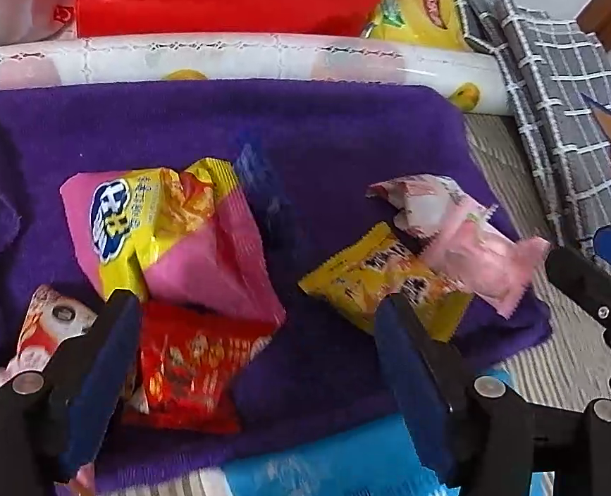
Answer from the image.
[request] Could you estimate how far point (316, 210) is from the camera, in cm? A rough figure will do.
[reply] Approximately 27 cm.
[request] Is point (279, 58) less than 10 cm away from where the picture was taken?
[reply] No
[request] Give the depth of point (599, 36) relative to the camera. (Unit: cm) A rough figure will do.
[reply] 51 cm.
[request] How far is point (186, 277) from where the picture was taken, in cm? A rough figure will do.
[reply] It's 17 cm away.
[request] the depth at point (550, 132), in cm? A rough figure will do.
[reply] Somewhere near 33 cm.
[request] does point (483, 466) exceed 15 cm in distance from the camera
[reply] No
